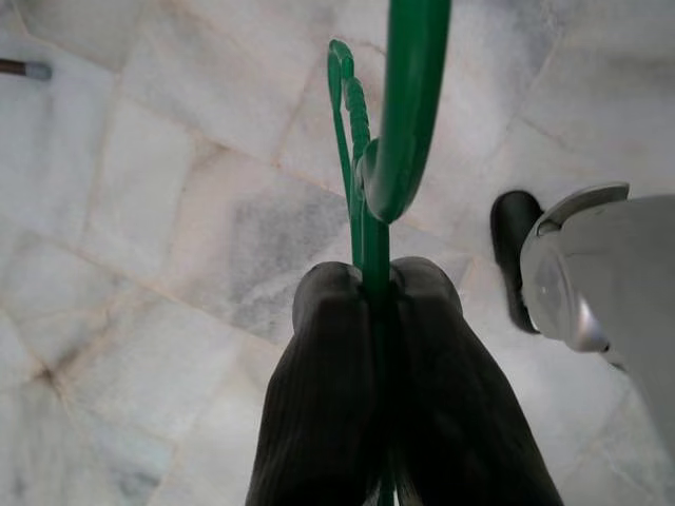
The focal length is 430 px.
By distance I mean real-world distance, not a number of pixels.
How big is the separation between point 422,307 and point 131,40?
71.9 cm

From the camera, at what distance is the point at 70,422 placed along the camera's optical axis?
729mm

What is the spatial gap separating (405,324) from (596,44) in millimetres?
629

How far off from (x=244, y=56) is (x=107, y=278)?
16.27 inches

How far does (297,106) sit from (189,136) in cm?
17.1

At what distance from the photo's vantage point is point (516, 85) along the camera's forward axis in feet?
1.831

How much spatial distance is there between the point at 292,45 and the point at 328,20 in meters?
0.060

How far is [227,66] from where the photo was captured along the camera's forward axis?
0.606 meters

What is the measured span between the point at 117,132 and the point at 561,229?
0.631 m

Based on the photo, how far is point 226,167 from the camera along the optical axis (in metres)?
0.627

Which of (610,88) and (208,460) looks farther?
(208,460)

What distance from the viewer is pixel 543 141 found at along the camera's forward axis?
0.564m

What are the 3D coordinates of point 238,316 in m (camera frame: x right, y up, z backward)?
(-0.170, -0.104, -0.666)

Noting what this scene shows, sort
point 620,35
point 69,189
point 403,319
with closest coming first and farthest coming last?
point 403,319
point 620,35
point 69,189

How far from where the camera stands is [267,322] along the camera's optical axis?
2.167 ft

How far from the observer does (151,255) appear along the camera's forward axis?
26.22 inches

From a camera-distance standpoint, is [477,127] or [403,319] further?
[477,127]

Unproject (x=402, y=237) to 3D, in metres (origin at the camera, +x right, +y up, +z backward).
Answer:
(0.080, 0.019, -0.607)

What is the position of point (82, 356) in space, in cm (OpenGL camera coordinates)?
(-44.9, -17.9, -70.9)

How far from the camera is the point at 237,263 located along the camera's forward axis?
0.652 metres

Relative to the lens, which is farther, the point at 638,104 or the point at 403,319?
the point at 638,104

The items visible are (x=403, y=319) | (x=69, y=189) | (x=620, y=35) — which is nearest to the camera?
(x=403, y=319)

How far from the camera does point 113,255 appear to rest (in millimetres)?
674
